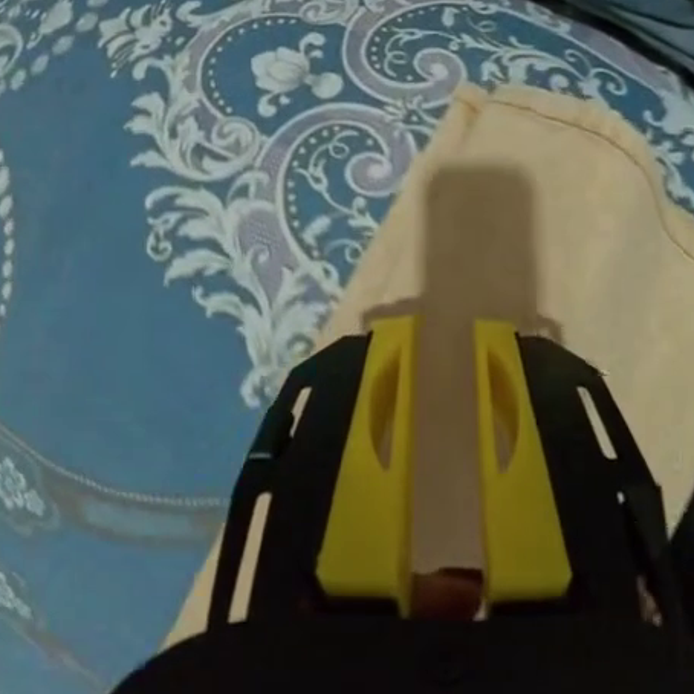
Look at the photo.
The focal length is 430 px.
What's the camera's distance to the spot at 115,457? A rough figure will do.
roughly 36 cm
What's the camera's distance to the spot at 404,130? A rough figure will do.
roughly 33 cm
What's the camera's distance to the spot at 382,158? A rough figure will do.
roughly 33 cm
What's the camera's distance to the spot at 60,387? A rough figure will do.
roughly 37 cm
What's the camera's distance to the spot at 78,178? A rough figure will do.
roughly 36 cm
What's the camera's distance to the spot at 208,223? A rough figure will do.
roughly 35 cm
